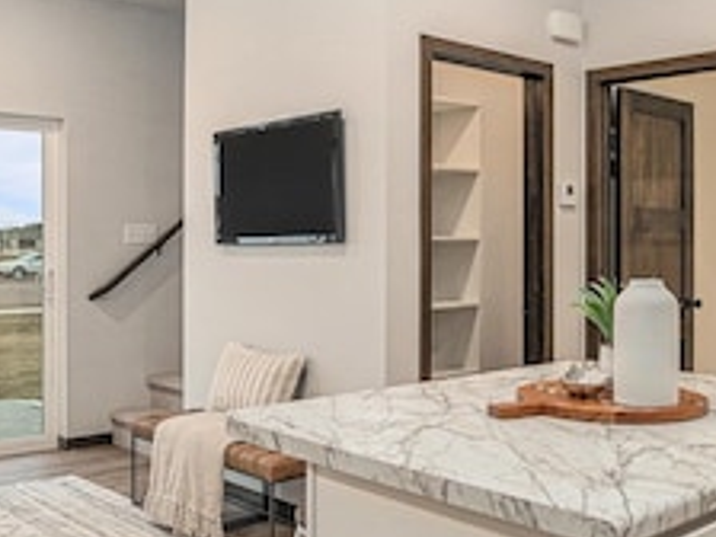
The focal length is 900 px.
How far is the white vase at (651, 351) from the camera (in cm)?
185.2
